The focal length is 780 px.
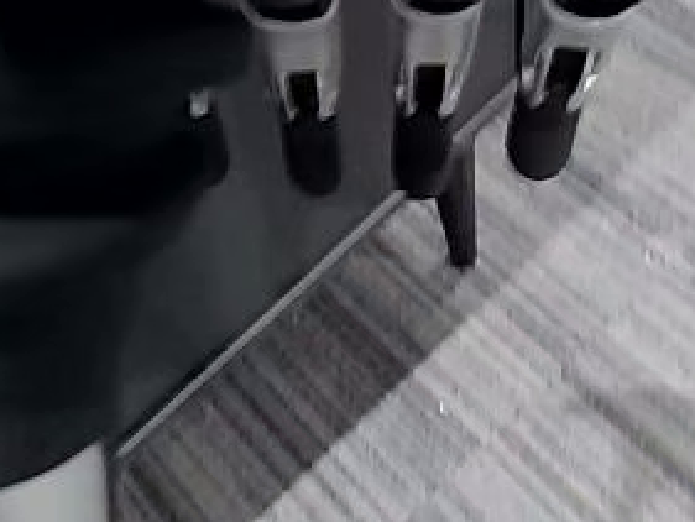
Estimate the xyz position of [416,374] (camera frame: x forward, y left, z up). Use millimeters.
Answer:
(661, -58, -98)

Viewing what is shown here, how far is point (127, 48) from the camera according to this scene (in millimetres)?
55

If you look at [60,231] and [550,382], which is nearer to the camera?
[60,231]

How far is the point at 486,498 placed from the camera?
60.0 centimetres

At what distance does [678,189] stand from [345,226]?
42.3 centimetres

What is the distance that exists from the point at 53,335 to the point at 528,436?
23.45 inches

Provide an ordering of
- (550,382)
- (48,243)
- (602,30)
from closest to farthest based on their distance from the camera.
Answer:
(48,243) < (602,30) < (550,382)

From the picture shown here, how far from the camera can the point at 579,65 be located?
14.3 centimetres

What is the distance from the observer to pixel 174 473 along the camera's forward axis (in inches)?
26.00

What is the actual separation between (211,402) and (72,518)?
24.48 inches

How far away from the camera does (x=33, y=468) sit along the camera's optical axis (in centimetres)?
7.1

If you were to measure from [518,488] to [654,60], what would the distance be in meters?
0.431

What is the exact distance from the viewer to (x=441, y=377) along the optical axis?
2.149ft

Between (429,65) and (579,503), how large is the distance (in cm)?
50.7

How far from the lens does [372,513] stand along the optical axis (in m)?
0.611

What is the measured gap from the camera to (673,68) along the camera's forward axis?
2.480 ft

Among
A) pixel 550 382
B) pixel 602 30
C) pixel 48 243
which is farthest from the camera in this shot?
pixel 550 382

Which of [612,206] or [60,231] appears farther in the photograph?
[612,206]

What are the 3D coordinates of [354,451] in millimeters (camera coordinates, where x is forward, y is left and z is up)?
(639, -5, -161)

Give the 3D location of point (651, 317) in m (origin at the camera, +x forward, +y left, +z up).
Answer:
(0.646, -0.253, -0.048)

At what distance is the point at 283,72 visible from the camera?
15.9 centimetres

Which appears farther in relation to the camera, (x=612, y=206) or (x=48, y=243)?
(x=612, y=206)

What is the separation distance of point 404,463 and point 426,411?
0.158 feet
